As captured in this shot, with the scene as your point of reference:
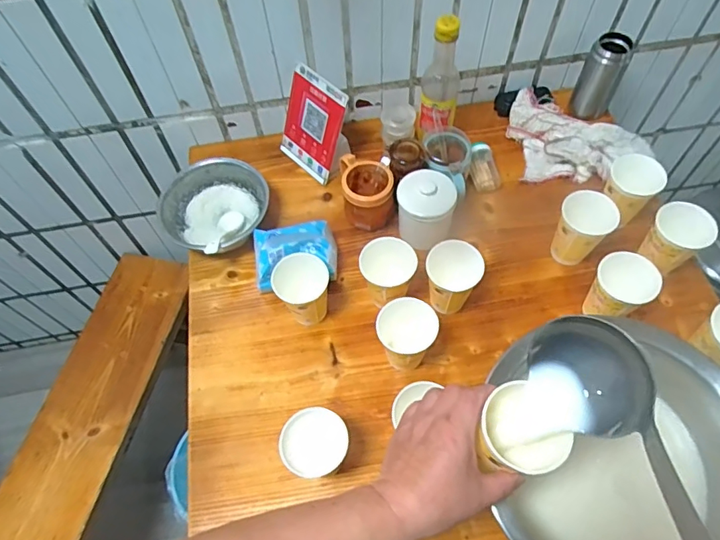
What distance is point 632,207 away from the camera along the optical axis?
2.493ft

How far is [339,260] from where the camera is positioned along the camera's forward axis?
0.821 m

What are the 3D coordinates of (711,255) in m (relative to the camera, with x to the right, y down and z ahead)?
(0.787, -0.033, 1.127)

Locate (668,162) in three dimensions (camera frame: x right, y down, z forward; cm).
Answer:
(77.1, -26.9, 125.8)

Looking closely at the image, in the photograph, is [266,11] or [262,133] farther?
[262,133]

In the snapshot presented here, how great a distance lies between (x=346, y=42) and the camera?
0.836 m

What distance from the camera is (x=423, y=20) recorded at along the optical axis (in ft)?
2.689

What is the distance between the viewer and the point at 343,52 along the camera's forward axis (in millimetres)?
852

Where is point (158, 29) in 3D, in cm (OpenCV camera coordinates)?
(-30.8, -36.7, 76.5)

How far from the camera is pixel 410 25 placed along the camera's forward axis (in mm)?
822

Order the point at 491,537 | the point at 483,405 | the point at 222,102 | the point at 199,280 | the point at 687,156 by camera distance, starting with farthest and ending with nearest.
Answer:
the point at 687,156 → the point at 222,102 → the point at 199,280 → the point at 491,537 → the point at 483,405

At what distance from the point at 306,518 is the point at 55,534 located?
786 mm

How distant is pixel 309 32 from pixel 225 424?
61.6 centimetres

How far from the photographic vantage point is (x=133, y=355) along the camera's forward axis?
1.071 metres

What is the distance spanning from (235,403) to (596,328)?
506mm

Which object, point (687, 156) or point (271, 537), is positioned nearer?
point (271, 537)

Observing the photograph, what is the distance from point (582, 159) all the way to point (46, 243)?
45.06 inches

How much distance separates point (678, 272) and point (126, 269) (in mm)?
1143

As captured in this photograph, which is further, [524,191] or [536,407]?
[524,191]

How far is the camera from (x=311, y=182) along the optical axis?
3.016 feet

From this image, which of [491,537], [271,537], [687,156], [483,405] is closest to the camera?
[271,537]

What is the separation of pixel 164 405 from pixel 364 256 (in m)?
0.810

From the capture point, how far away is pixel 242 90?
0.883 meters
